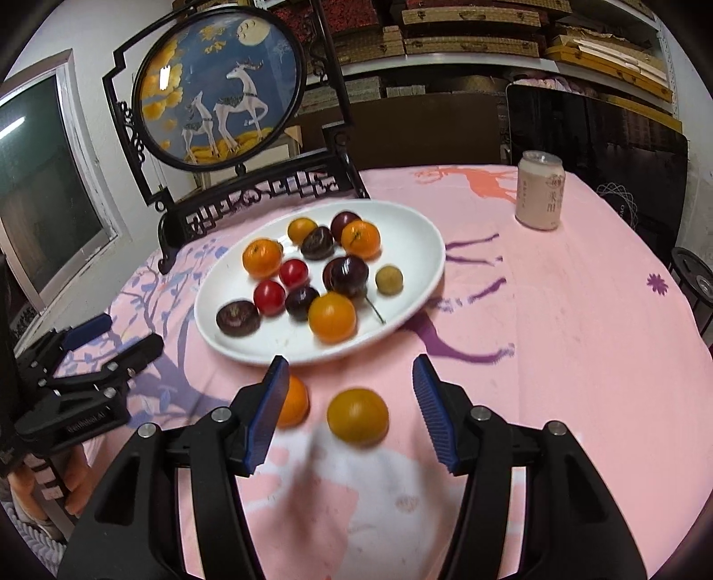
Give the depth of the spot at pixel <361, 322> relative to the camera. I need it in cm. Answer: 22.3 cm.
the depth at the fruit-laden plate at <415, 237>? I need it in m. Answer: 0.281 m.
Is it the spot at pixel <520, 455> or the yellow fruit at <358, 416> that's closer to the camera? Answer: The spot at pixel <520, 455>.
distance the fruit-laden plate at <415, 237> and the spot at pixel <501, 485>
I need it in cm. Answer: 25.9 cm.
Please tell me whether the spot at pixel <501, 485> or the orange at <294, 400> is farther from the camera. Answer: The orange at <294, 400>.
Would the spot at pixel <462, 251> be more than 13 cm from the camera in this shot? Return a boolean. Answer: True
